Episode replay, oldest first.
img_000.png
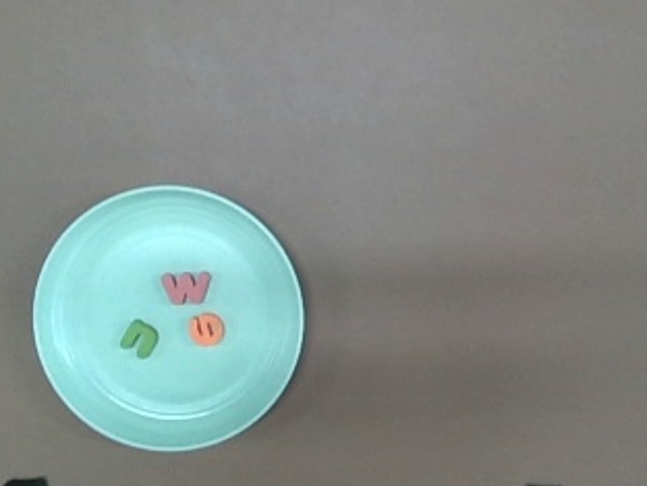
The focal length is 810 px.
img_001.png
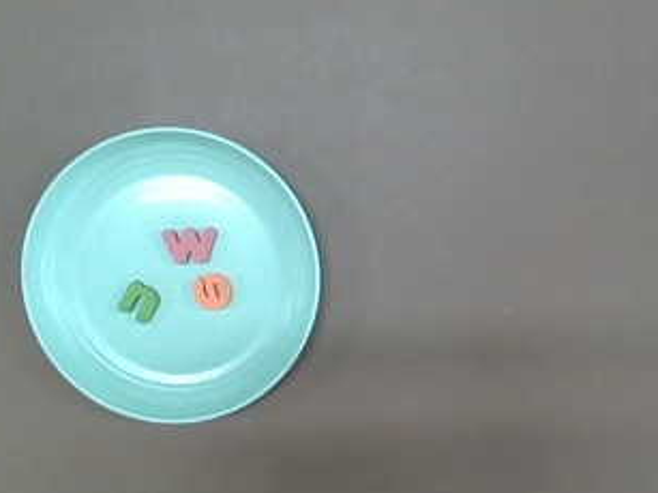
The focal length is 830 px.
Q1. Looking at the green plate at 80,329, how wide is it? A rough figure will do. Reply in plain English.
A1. Maybe 20 cm.

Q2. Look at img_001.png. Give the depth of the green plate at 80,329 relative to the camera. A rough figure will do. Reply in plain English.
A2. Close to 57 cm.

